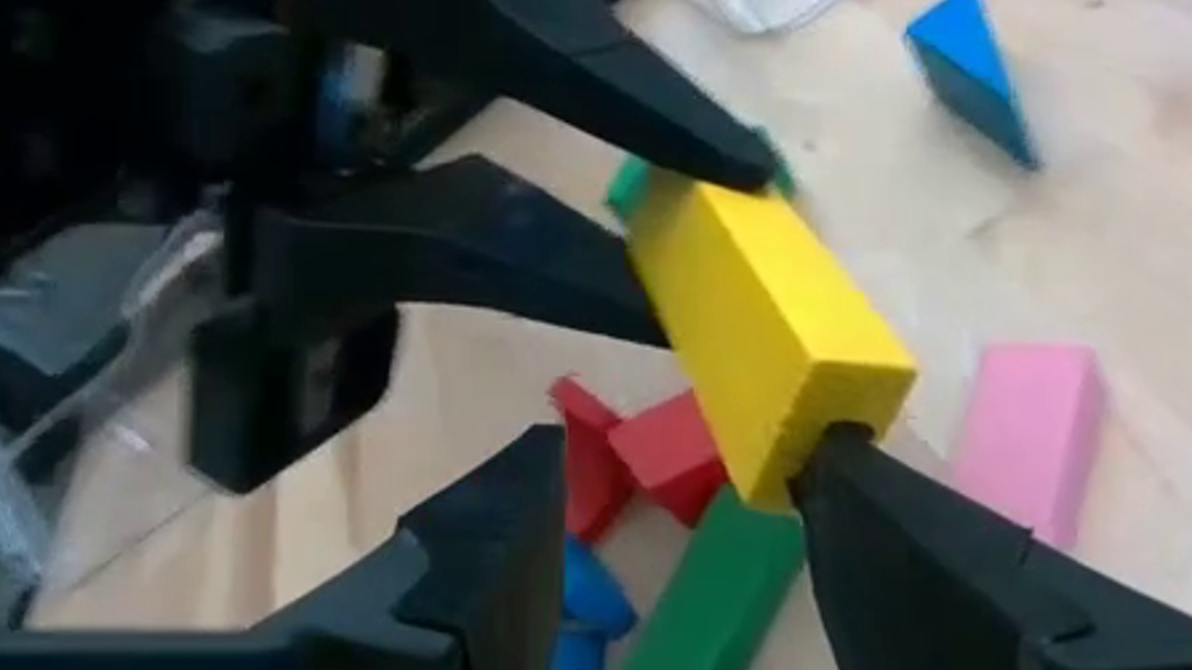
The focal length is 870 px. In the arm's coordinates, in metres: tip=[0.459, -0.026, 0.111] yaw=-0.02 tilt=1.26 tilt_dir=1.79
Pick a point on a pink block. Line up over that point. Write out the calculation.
Pink block: at (1038, 404)
Spot straight below the gripper: (714, 466)
Gap right in the picture ≈ 0.032 m
Gap up in the picture ≈ 0.061 m
Picture right, in the arm's axes = (cos(yaw), sin(yaw)) = (cos(-0.02), sin(-0.02)) = (1.000, -0.020)
Picture up, in the arm's axes = (-sin(yaw), cos(yaw)) = (0.020, 1.000)
Move = gap right × picture right + gap up × picture up = 0.032 × (1.000, -0.020) + 0.061 × (0.020, 1.000) = (0.033, 0.060) m
Target = tip + move = (0.459, -0.026) + (0.033, 0.060) = (0.492, 0.034) m
Distance to move = √(0.033² + 0.060²) = 0.068 m
Already lined up (within 0.02 m)? 0.068 ≥ 0.02, so no
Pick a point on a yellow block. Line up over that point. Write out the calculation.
Yellow block: at (796, 359)
Spot straight below the gripper: (714, 466)
Gap right in the picture ≈ 0.017 m
Gap up in the picture ≈ 0.002 m
Picture right, in the arm's axes = (cos(yaw), sin(yaw)) = (cos(-0.02), sin(-0.02)) = (1.000, -0.020)
Picture up, in the arm's axes = (-sin(yaw), cos(yaw)) = (0.020, 1.000)
Move = gap right × picture right + gap up × picture up = 0.017 × (1.000, -0.020) + 0.002 × (0.020, 1.000) = (0.017, 0.002) m
Target = tip + move = (0.459, -0.026) + (0.017, 0.002) = (0.476, -0.024) m
Distance to move = √(0.017² + 0.002²) = 0.017 m
Already lined up (within 0.02 m)? 0.017 < 0.02, so yes
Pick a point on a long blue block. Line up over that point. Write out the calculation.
Long blue block: at (593, 596)
Spot straight below the gripper: (714, 466)
Gap right in the picture ≈ -0.086 m
Gap up in the picture ≈ 0.045 m, ignoring height (the point only appears below the landing spot because of the viewpoint)
Picture right, in the arm's axes = (cos(yaw), sin(yaw)) = (cos(-0.02), sin(-0.02)) = (1.000, -0.020)
Picture up, in the arm's axes = (-sin(yaw), cos(yaw)) = (0.020, 1.000)
Move = gap right × picture right + gap up × picture up = -0.086 × (1.000, -0.020) + 0.045 × (0.020, 1.000) = (-0.085, 0.047) m
Target = tip + move = (0.459, -0.026) + (-0.085, 0.047) = (0.374, 0.021) m
Distance to move = √((-0.085)² + 0.047²) = 0.097 m
Already lined up (within 0.02 m)? 0.097 ≥ 0.02, so no
